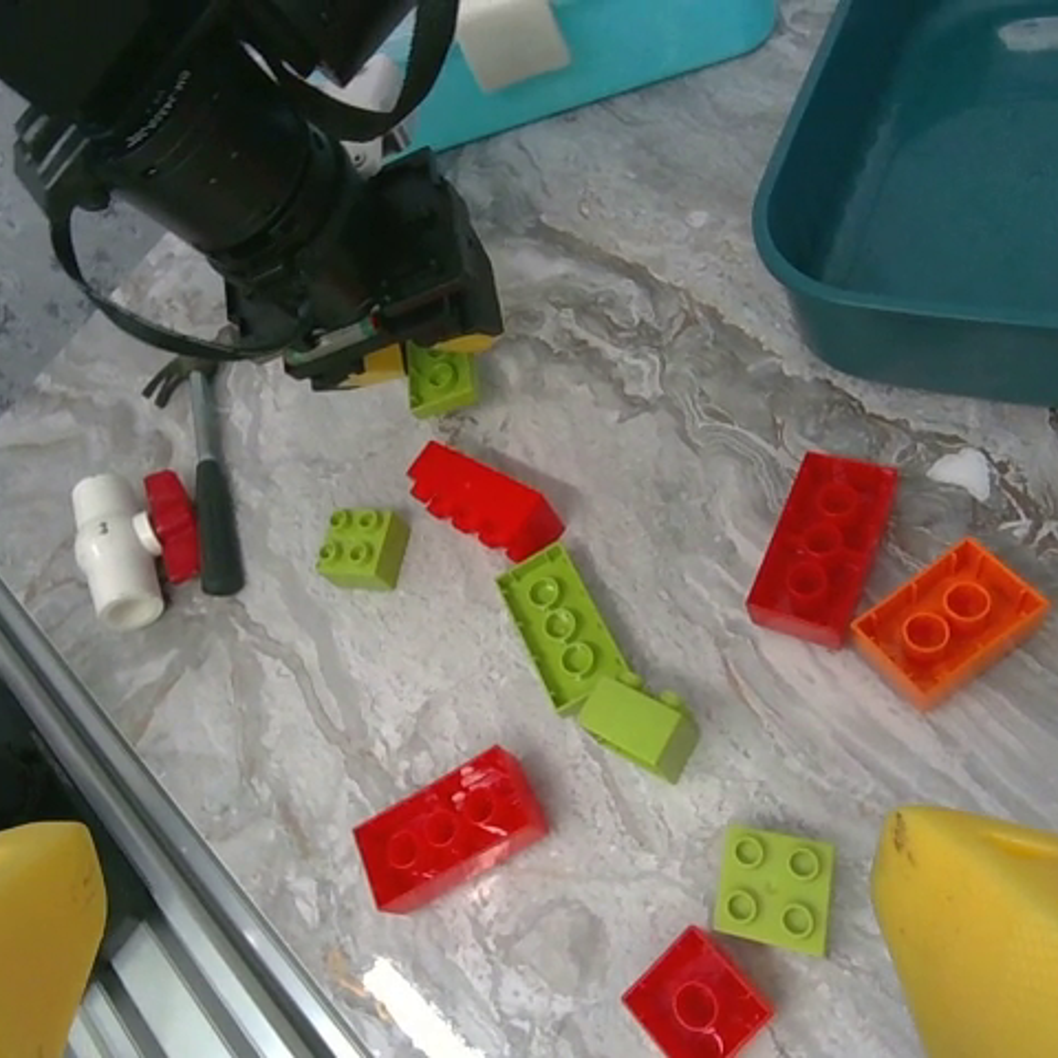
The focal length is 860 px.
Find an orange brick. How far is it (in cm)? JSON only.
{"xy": [966, 611], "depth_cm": 27.2}
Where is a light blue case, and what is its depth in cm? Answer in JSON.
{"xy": [629, 45], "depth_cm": 44.0}
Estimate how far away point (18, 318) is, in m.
0.612
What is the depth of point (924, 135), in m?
0.377
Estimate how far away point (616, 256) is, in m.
0.422
